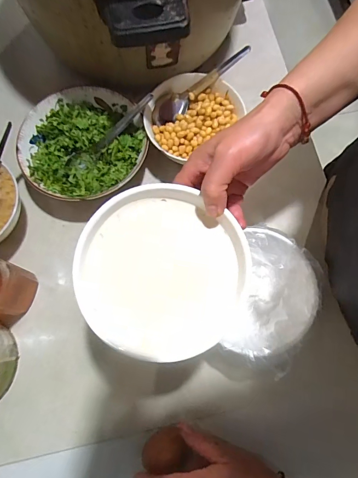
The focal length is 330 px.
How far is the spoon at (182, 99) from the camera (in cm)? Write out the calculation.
Edges: (152, 120), (250, 46)
Real span parallel to the image plane ≈ 17.8 cm
Apparent span = √((250 - 152)² + (120 - 46)²) = 123 px
Distance from the camera = focal length · real span / apparent span = 330 · 17.8 / 123 = 47.8 cm
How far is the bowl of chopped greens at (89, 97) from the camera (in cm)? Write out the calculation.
Edges: (16, 143), (149, 143)
Real span parallel to the image plane ≈ 19.5 cm
Apparent span = 149 - 16 = 133 px
Distance from the camera = focal length · real span / apparent span = 330 · 19.5 / 133 = 48.4 cm
